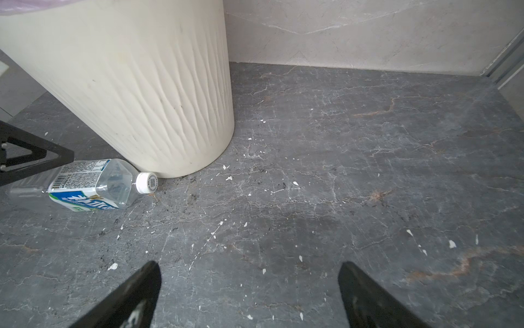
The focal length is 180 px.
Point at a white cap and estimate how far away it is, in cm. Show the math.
Position in the image: (146, 179)
Edges: (146, 172), (146, 193)
Apparent span = 193 − 172 = 21 px
True span ≈ 2.9 cm
Depth = focal length × true span ÷ apparent span = 180 × 2.9 ÷ 21 = 24.9 cm
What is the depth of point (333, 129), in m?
0.357
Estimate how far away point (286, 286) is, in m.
0.225
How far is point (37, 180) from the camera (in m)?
0.265
